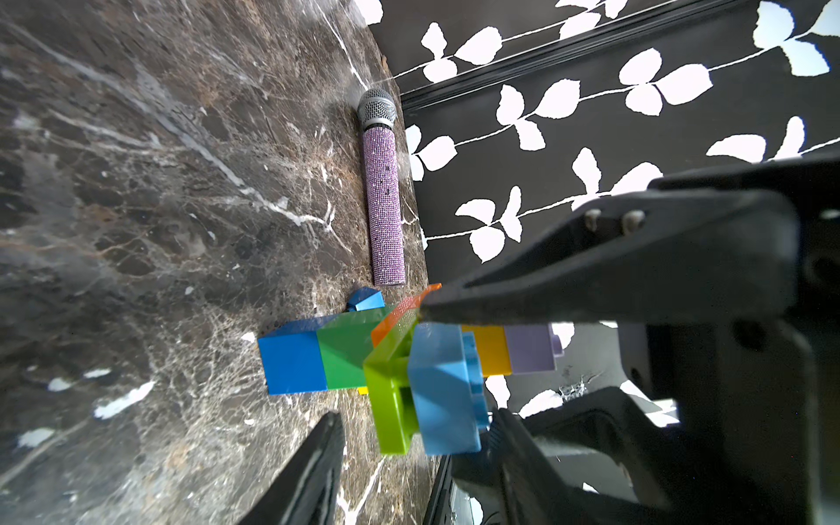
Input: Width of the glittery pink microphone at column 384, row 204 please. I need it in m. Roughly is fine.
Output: The breadth of the glittery pink microphone at column 384, row 204 is about 0.04 m.
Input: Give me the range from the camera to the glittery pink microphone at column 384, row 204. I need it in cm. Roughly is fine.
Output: Relative to the camera, the glittery pink microphone at column 384, row 204 sits at a depth of 35 cm.
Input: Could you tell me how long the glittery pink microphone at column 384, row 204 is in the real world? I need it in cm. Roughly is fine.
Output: Taking its longest dimension, the glittery pink microphone at column 384, row 204 measures about 23 cm.
